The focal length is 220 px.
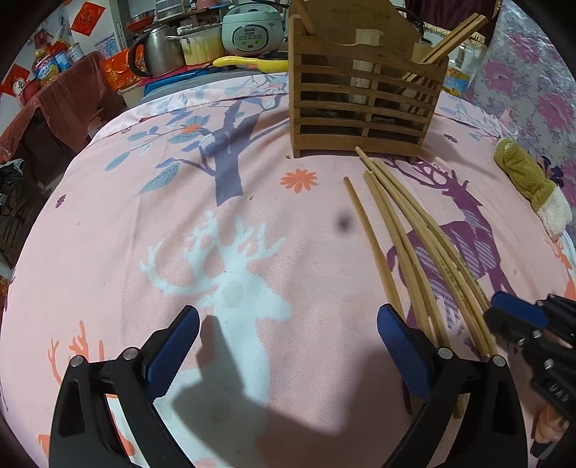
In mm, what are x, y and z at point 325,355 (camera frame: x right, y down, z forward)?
(20, 60, 108)

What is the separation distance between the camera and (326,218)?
0.519 feet

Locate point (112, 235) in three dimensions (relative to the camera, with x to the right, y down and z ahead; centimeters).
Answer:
(-15.3, -0.8, 14.7)

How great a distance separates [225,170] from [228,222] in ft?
0.20

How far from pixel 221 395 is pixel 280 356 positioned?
0.131ft

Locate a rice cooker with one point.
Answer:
(252,28)

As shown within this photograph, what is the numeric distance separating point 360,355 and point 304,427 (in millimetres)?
51

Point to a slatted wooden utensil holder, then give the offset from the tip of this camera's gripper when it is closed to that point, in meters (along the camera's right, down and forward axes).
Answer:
[363,104], offset (0.066, -0.159, 0.030)

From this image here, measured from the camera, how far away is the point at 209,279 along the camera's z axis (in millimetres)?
131

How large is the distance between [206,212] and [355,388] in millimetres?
155

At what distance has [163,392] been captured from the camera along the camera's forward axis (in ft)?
0.21

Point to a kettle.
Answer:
(158, 50)

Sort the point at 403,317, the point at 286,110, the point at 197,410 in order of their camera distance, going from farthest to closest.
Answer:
the point at 286,110 → the point at 403,317 → the point at 197,410

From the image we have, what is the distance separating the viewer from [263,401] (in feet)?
0.31

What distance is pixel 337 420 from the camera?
0.288 feet

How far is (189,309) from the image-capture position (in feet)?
0.33

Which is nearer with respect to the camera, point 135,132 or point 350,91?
point 350,91

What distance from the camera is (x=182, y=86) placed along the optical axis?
427mm

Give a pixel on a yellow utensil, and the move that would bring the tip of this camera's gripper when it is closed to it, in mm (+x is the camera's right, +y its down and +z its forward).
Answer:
(252, 63), offset (-94, -508, 296)

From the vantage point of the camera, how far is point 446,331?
0.11 m

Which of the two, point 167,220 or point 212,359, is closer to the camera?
point 212,359

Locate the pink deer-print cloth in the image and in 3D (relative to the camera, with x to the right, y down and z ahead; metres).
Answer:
(252, 230), at (-0.025, -0.010, 0.151)
